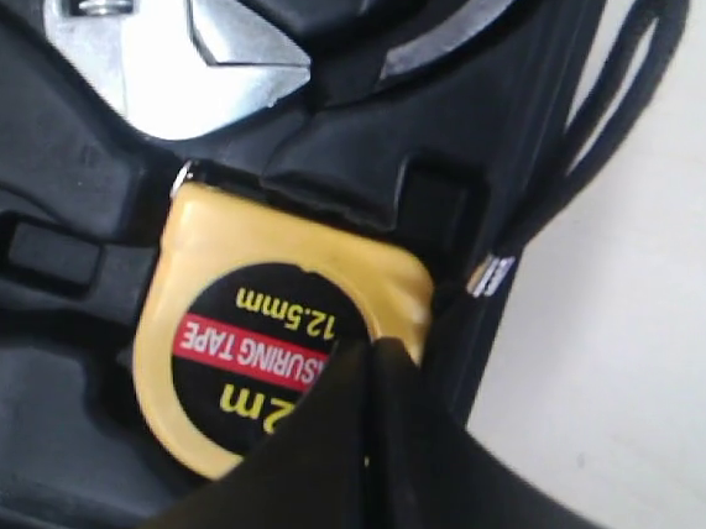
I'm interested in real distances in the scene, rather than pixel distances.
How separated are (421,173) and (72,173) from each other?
69 mm

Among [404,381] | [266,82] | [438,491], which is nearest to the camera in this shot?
[438,491]

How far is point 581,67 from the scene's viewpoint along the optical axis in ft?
0.407

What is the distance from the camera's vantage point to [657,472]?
164 mm

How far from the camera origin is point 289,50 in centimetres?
11.9

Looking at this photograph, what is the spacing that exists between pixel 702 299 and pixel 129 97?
14.5 cm

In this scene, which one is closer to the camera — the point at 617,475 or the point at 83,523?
the point at 83,523

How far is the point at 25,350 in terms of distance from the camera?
4.73 inches

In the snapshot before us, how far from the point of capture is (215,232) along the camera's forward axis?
0.118m

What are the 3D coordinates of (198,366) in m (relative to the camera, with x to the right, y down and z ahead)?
(-0.030, 0.020, 0.122)

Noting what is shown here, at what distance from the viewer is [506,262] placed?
0.417 ft

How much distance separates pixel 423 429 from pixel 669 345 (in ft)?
0.344

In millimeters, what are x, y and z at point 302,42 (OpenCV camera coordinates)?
(-10, -45, 121)

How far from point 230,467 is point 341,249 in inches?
1.93

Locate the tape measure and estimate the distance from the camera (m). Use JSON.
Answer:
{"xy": [240, 331], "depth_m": 0.121}

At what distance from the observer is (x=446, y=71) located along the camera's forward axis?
122 millimetres

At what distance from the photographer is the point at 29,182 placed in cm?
11.7

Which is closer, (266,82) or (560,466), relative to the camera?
(266,82)
